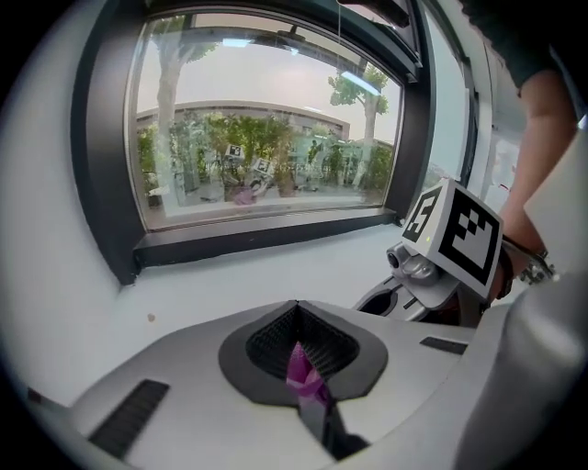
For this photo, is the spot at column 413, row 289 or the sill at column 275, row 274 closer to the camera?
That would be the spot at column 413, row 289.
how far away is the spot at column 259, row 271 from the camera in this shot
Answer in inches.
Looks like 10.6 inches.
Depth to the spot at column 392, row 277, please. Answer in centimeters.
Looks like 13.7 centimeters.
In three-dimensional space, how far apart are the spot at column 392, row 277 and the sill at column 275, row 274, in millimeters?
Roughly 201 millimeters in a straight line.
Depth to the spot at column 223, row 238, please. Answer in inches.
The spot at column 223, row 238 sits about 10.8 inches away.
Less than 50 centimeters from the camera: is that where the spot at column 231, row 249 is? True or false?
true
